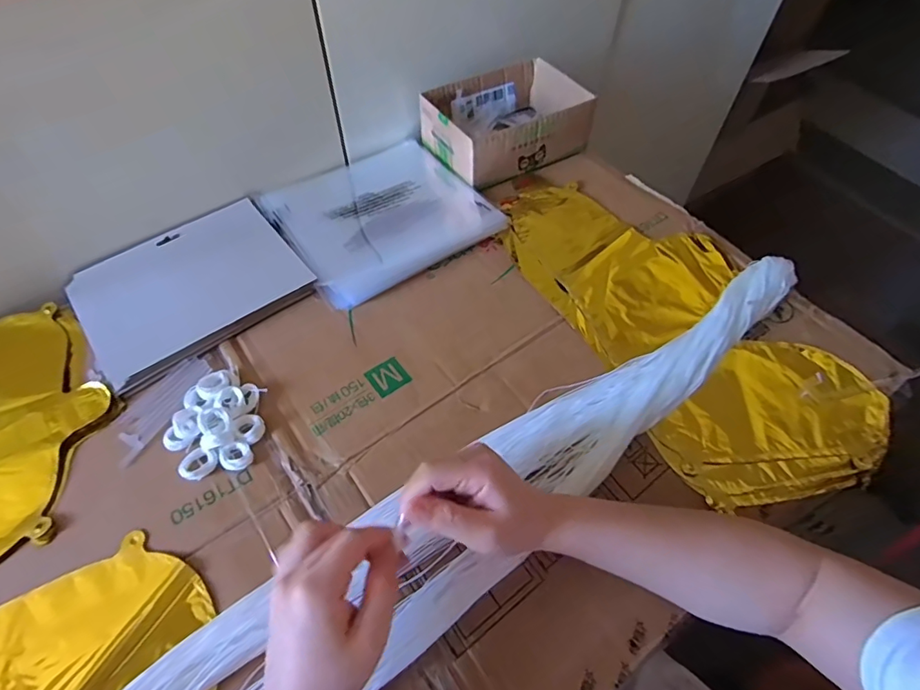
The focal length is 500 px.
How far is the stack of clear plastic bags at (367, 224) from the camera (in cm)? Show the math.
Edge pixels: (256, 200), (506, 226)
Real size ≈ 28.8 cm
Size in the image = √((506 - 256)² + (226 - 200)²) = 251 px
Depth = focal length · real size / size in the image = 500 · 28.8 / 251 = 57.4 cm
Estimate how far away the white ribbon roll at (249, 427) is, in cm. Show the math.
Edge pixels: (233, 428), (265, 428)
Real size ≈ 2.7 cm
Size in the image = 265 - 233 = 32 px
Depth = focal length · real size / size in the image = 500 · 2.7 / 32 = 42.2 cm
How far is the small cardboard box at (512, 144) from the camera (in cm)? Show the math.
Edge pixels: (427, 148), (594, 95)
Real size ≈ 22.1 cm
Size in the image = √((594 - 427)² + (148 - 95)²) = 175 px
Depth = focal length · real size / size in the image = 500 · 22.1 / 175 = 63.1 cm
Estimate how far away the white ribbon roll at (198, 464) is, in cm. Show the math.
Edge pixels: (182, 477), (213, 451)
Real size ≈ 3.4 cm
Size in the image = √((213 - 182)² + (477 - 451)²) = 40 px
Depth = focal length · real size / size in the image = 500 · 3.4 / 40 = 42.5 cm
